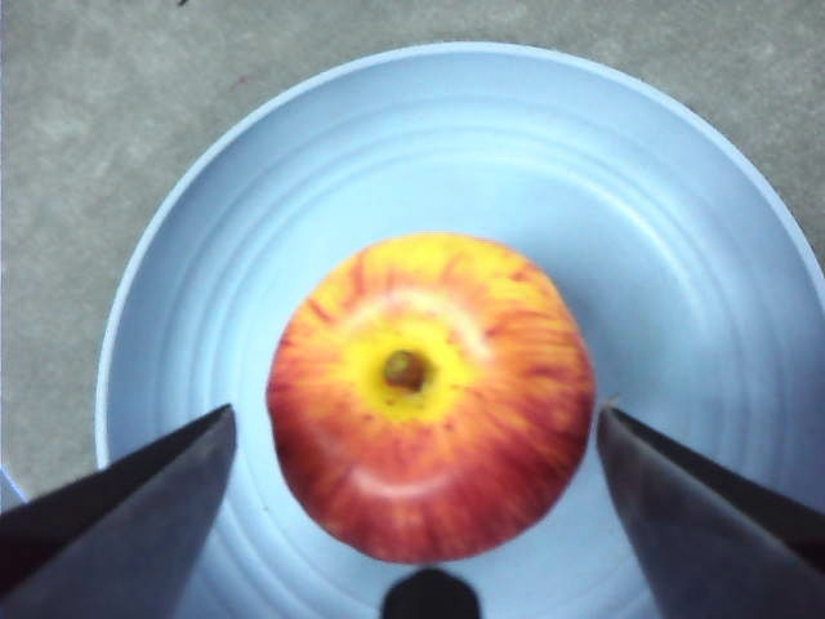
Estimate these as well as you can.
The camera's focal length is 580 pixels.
How far forward is the plate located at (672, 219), measured from the fingertips along where the gripper points (inches)? Roughly is fine. Number only.
Answer: 2
Report the horizontal and vertical correction that brings the gripper in line with the plate. Answer in inches. Roughly is fine. Number only. Positive means right and up.
Answer: (+3, +1)
The apple is how far from the camera (inches)? Roughly is fine. Number only.
Answer: 4
